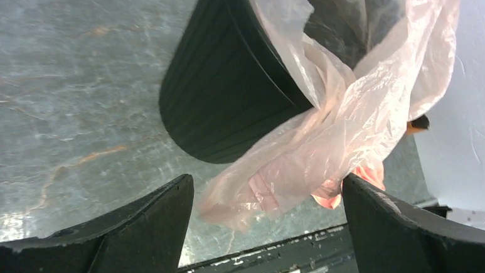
1. Right or left: which way to slide the gripper toward the trash bag at (x=339, y=138)? Tell me briefly.
Hmm, right.
2. Right or left: which way to slide the gripper toward the trash bin at (x=231, y=95)? Tell me briefly.
Hmm, left.
3. Project the fingertip-to-trash bin at (x=231, y=95) vector onto the approach axis: how long is it? Roughly is fine. Tell me briefly.
10 cm in the pointing direction.
4. Checking: how far is the trash bag at (x=339, y=138) from my camera right now? Roughly is fine. Tell me briefly.
14 cm from the camera.
